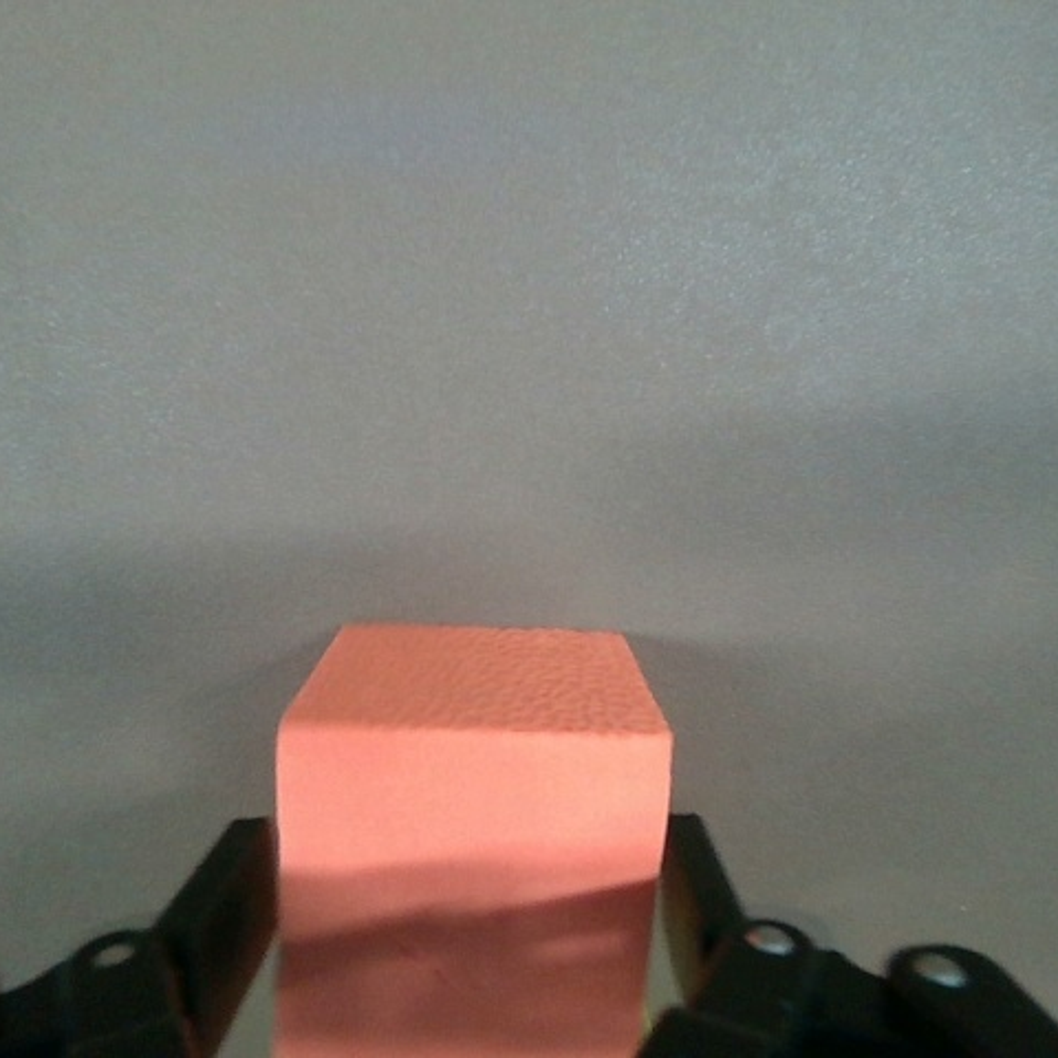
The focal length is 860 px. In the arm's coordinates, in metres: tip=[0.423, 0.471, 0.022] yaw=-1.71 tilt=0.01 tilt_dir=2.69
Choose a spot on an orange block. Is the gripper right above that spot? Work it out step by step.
Orange block: pixel (470, 829)
Going straight down, the gripper lands at: (469, 842)
Offset right in the image ≈ 0.002 m
Offset up in the image ≈ 0.019 m
Image right, in the arm's axes = (cos(yaw), sin(yaw)) = (cos(-1.71), sin(-1.71)) = (-0.139, -0.990)
Image up, in the arm's axes = (-sin(yaw), cos(yaw)) = (0.990, -0.139)
Move = offset right × image right + offset up × image up = 0.002 × (-0.139, -0.990) + 0.019 × (0.990, -0.139) = (0.019, -0.005) m
New position = tip + move = (0.423, 0.471) + (0.019, -0.005) = (0.442, 0.466) m
Distance to move = √(0.019² + (-0.005)²) = 0.01965 m
Lined up (within 0.02 m)? 0.01965 < 0.02, so yes
